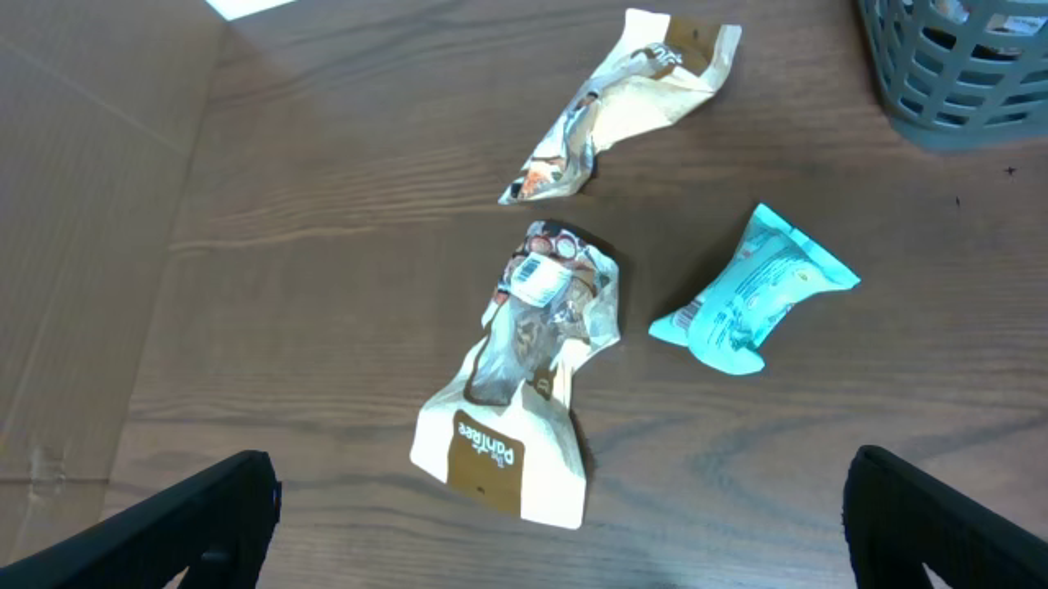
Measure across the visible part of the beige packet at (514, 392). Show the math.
Real size ≈ 22.5 cm
Opposite edges: (492, 506), (549, 221)
Size in pixels = √((549 - 492)² + (506 - 221)²) = 291 px
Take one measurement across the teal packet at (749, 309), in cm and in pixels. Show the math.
Real size ≈ 11.4 cm
Opposite edges: (703, 361), (811, 241)
Size in pixels = √((811 - 703)² + (361 - 241)²) = 161 px
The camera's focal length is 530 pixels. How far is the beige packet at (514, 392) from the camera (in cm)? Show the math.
Depth = focal length · real size / size in pixels = 530 · 22.5 / 291 = 41.0 cm
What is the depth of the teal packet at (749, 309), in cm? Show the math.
Depth = focal length · real size / size in pixels = 530 · 11.4 / 161 = 37.5 cm
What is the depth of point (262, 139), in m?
0.62
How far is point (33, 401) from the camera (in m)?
0.49
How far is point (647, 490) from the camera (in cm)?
37.4
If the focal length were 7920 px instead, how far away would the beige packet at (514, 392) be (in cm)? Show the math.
Depth = focal length · real size / size in pixels = 7920 · 22.5 / 291 = 612.4 cm
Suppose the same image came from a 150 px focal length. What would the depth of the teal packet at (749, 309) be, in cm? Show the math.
Depth = focal length · real size / size in pixels = 150 · 11.4 / 161 = 10.6 cm
